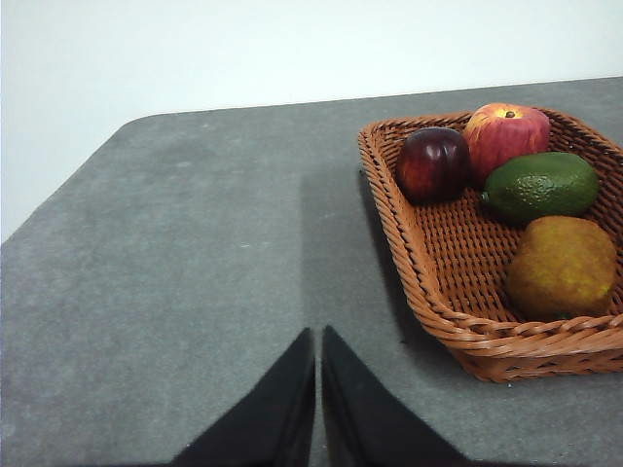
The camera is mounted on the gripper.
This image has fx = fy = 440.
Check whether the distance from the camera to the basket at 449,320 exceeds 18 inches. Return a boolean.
false
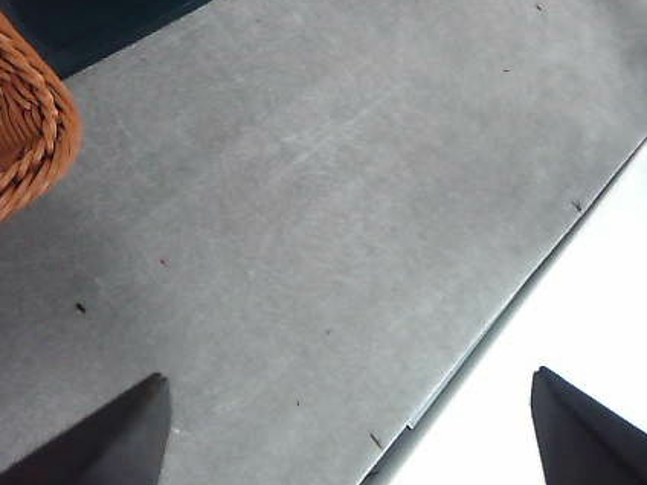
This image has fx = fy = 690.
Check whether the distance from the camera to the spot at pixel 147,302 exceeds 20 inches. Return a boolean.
false
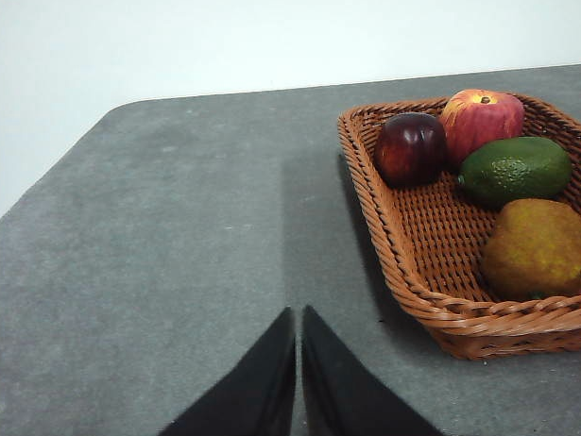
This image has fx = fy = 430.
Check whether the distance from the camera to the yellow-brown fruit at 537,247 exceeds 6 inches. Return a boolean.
true
